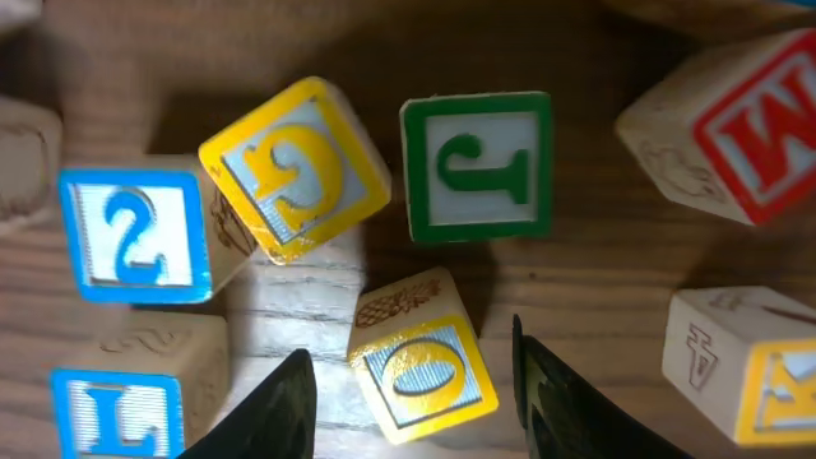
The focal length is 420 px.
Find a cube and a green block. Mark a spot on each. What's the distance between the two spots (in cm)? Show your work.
Cube: pixel (415, 357), depth ≈ 9.6 cm
Green block: pixel (477, 138), depth ≈ 8.3 cm
Offset in the image plane ≈ 5.0 cm
Depth offset = 9.6 - 8.3 = 1.3 cm
Straight-line distance = √(offset in the image plane² + depth offset²) = √(5.0² + 1.3²) = 5.2 cm
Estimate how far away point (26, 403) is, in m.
0.132
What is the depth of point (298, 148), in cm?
8.3
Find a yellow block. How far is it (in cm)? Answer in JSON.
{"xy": [778, 412], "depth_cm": 10.2}
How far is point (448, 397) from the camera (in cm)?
9.9
